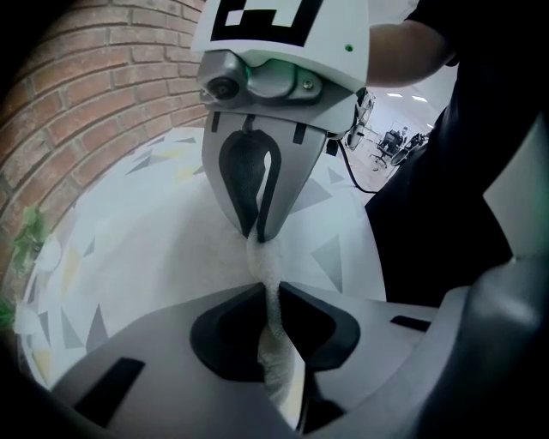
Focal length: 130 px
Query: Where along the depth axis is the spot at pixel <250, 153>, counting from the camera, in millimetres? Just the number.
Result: 128
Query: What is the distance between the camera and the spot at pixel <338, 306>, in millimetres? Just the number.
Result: 113
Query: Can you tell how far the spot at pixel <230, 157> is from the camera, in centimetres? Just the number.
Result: 11.3
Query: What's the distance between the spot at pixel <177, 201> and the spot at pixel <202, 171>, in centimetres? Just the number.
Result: 8.0
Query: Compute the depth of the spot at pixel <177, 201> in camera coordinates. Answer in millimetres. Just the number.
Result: 162
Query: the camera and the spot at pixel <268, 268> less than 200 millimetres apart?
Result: Yes
